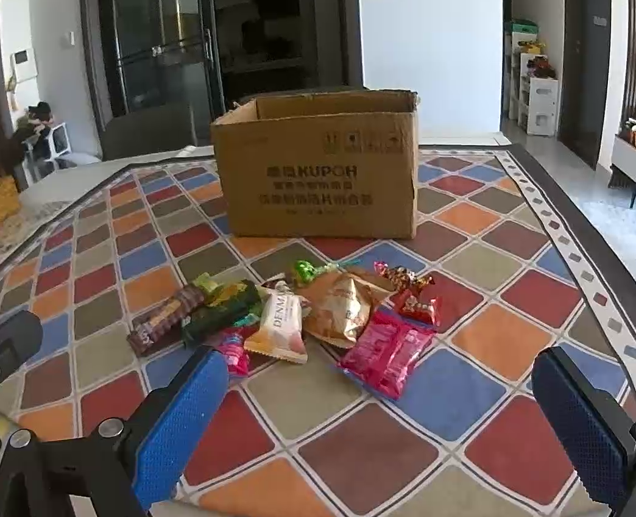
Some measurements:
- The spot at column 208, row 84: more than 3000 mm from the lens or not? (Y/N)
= N
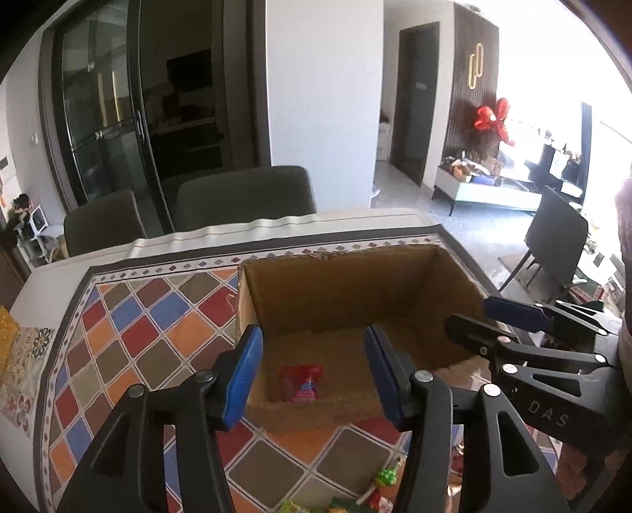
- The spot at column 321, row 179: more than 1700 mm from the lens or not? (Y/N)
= N
